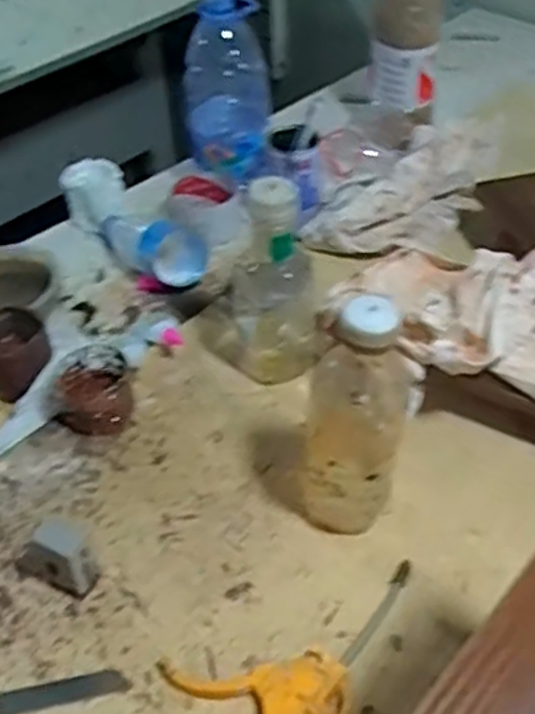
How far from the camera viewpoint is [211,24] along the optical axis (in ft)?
2.908

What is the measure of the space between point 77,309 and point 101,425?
0.664ft

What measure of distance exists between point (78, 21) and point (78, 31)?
18mm

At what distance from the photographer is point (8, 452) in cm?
71.0

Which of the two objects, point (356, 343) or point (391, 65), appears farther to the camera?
point (391, 65)

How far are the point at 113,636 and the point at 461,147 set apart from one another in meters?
0.664

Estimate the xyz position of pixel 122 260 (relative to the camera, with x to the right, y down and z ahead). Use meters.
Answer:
(-0.162, -0.108, 0.890)

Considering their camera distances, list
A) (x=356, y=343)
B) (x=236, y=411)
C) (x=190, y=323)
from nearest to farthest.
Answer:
(x=356, y=343) → (x=236, y=411) → (x=190, y=323)

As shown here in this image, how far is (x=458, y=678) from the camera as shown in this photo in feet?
0.939

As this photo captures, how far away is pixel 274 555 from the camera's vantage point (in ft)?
2.054

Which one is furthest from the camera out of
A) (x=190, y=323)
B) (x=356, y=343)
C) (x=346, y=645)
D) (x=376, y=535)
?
(x=190, y=323)

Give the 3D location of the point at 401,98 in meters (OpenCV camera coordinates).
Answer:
(0.180, -0.347, 1.048)

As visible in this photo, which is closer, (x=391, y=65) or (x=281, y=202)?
(x=281, y=202)

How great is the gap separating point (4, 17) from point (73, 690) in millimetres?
1230

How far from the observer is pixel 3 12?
4.653 feet

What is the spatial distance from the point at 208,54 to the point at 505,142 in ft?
1.460

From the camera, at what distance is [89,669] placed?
1.870ft

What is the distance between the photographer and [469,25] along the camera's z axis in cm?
138.2

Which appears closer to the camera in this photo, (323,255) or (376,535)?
(376,535)

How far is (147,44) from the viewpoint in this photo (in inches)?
76.97

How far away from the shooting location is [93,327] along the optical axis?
2.791 feet

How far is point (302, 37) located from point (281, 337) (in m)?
1.239

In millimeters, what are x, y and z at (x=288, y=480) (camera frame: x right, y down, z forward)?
(17, 104, 675)
